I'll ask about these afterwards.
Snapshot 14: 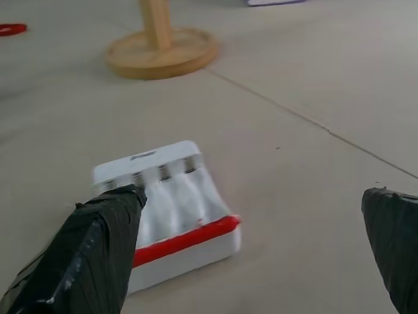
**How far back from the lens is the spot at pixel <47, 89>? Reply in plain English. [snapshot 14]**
Approximately 336 mm.

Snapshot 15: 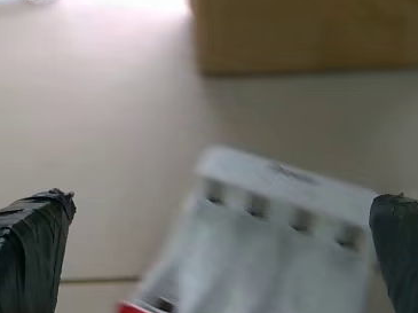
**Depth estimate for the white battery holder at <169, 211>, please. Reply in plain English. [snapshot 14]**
Close to 163 mm.

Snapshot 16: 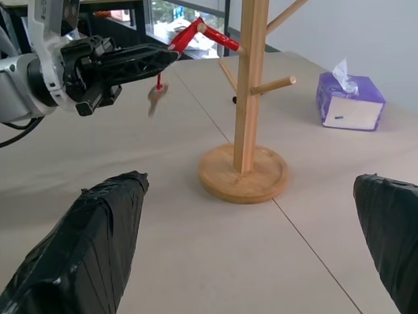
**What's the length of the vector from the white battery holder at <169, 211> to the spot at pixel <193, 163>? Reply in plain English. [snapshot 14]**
About 36 mm.

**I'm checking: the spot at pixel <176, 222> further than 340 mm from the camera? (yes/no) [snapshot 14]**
no

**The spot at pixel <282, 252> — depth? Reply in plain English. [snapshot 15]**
Somewhere near 150 mm.

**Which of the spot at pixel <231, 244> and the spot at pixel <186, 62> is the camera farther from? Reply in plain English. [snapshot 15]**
The spot at pixel <186, 62> sits farther back.

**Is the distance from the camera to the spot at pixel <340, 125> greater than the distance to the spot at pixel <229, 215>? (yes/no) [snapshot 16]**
yes

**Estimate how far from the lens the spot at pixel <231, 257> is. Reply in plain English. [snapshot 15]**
About 147 mm.

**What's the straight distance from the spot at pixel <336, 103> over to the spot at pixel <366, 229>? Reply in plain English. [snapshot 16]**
I'd say 465 mm.

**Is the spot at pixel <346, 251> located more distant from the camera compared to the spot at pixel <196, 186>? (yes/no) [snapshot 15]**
no

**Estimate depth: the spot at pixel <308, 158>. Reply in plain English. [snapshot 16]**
Roughly 466 mm from the viewpoint.

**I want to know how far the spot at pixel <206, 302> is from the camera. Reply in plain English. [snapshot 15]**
132 mm, roughly.

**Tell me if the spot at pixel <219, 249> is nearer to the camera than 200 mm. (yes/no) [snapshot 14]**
yes

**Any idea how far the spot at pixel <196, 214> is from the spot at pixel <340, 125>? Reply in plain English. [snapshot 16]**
Roughly 317 mm.

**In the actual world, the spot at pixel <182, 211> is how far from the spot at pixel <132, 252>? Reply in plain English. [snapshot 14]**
Roughly 73 mm in a straight line.

